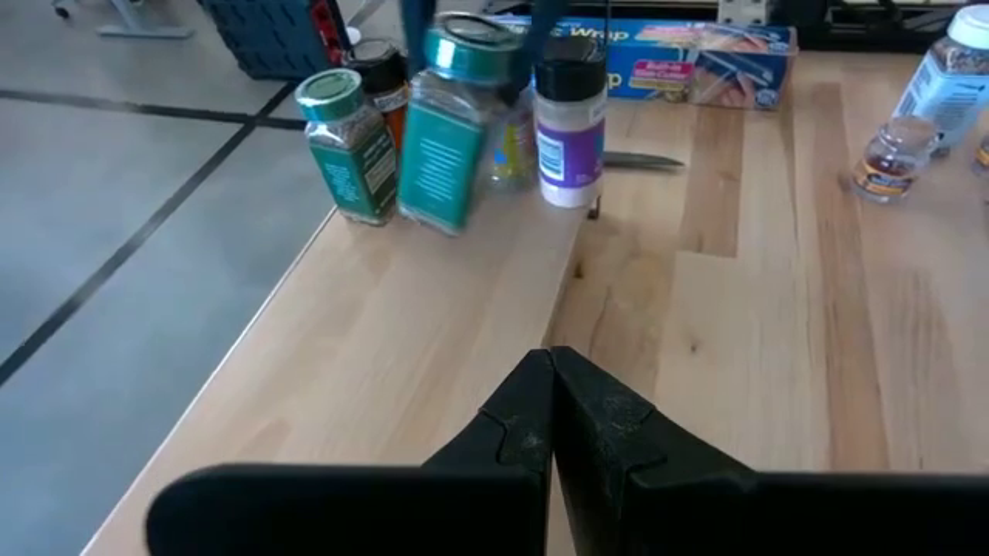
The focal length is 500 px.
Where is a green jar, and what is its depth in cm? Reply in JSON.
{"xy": [348, 147], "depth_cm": 33.0}
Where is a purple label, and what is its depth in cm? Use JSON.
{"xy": [570, 130], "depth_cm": 32.1}
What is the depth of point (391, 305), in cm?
33.9
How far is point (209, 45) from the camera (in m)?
2.737
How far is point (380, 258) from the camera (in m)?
0.367
